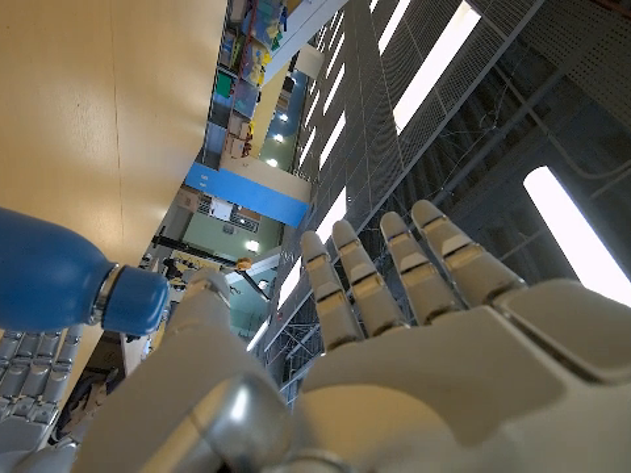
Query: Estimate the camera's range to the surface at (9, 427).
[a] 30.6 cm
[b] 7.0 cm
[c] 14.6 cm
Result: [a]
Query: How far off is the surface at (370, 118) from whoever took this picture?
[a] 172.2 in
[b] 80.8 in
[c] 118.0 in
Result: [a]
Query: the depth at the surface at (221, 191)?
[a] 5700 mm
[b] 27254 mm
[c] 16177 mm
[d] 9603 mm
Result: [a]
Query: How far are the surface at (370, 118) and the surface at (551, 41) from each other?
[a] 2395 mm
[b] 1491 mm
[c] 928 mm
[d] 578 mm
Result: [a]
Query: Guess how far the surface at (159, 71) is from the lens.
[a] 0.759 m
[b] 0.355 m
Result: [a]
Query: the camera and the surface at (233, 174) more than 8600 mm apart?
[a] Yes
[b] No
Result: [b]
